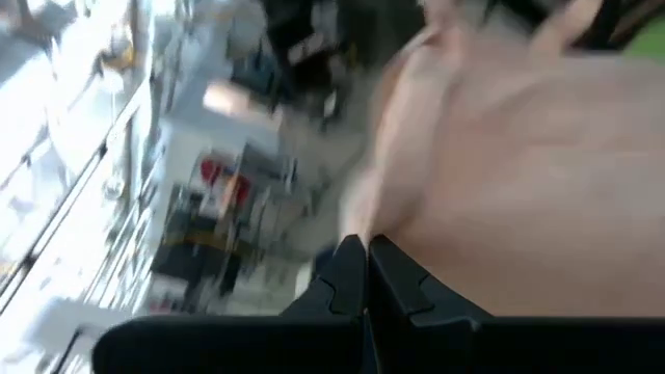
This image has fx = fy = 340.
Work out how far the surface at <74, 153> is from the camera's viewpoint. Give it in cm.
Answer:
approx. 300.2 centimeters
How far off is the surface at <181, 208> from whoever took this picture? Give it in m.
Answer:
approx. 3.335 meters
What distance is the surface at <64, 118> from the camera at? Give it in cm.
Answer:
approx. 287.1 centimeters
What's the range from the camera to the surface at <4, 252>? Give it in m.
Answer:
approx. 2.468 meters
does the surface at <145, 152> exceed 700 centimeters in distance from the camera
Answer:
no
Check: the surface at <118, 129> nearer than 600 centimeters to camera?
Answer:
yes
